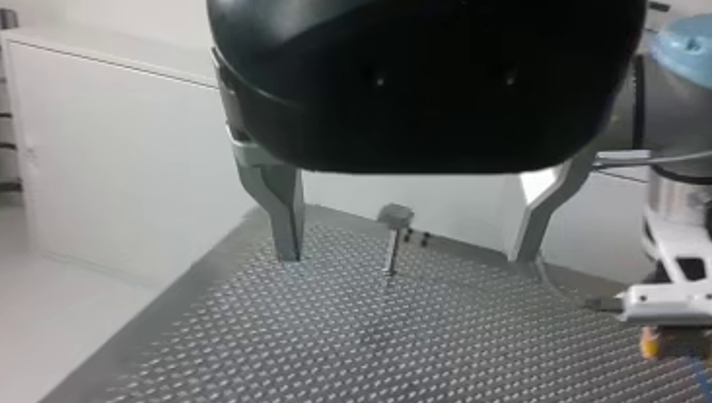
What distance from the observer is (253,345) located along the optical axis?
2.225 feet

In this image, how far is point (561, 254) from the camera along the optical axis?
1.41m

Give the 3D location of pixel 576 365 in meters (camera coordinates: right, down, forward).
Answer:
(0.274, 0.203, 0.727)

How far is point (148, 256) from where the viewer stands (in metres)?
1.95

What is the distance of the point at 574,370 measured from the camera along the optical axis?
715 millimetres

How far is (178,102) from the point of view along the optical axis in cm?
169.3

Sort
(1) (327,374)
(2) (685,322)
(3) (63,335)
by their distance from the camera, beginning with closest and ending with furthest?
(2) (685,322), (1) (327,374), (3) (63,335)

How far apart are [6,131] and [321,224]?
5.843ft

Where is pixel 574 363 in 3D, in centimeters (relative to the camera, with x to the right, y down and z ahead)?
(27.3, 20.2, 73.1)

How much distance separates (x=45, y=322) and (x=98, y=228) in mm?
338

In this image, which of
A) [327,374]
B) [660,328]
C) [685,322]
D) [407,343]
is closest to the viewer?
[685,322]

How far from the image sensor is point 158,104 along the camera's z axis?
1.71 metres

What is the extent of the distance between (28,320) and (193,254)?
1.691 feet

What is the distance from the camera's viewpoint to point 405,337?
28.77 inches

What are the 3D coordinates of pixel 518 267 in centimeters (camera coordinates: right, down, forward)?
(25.7, 10.5, 93.2)

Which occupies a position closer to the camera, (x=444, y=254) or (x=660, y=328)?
(x=660, y=328)

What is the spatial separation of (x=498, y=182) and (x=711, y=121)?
0.96 meters

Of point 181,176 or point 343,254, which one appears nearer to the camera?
point 343,254

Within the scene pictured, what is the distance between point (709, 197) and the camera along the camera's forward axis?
449 mm

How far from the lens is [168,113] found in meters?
1.72

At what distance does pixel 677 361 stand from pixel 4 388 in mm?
1574

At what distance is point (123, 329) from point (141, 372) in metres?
0.08

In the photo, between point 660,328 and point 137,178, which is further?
point 137,178
